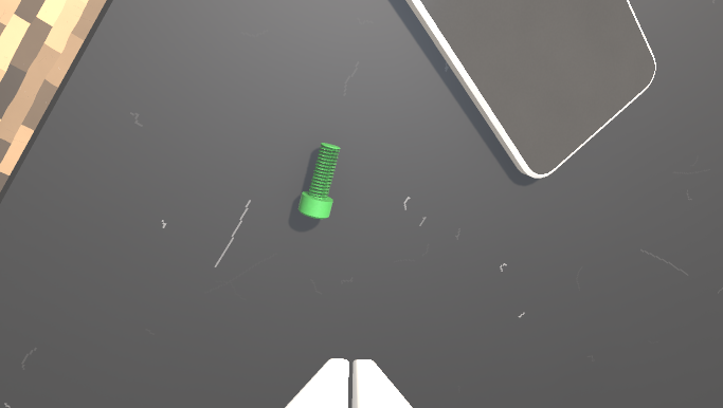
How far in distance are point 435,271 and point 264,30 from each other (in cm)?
12.4

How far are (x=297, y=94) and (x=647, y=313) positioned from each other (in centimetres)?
22.1

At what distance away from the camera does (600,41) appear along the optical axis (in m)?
0.20

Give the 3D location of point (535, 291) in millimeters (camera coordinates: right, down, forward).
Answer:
(85, 43, 241)

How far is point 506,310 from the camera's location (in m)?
0.24

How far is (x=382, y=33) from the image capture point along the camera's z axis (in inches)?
7.27

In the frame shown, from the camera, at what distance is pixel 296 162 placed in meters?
0.19

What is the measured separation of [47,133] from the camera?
163 mm

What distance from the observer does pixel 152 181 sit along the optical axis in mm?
177

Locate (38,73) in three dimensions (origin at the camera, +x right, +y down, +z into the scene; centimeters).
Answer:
(-52.2, -21.1, 78.8)

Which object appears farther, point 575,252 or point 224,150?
point 575,252

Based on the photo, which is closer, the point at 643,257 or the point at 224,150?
the point at 224,150

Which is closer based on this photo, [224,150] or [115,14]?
[115,14]

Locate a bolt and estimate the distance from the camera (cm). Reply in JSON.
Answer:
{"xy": [320, 184], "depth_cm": 18.5}

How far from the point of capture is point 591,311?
255mm

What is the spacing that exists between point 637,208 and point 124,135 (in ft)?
0.76

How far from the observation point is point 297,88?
7.16 inches

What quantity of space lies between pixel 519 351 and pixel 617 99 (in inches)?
5.07

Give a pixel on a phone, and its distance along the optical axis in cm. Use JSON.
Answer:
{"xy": [530, 41], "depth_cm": 19.3}
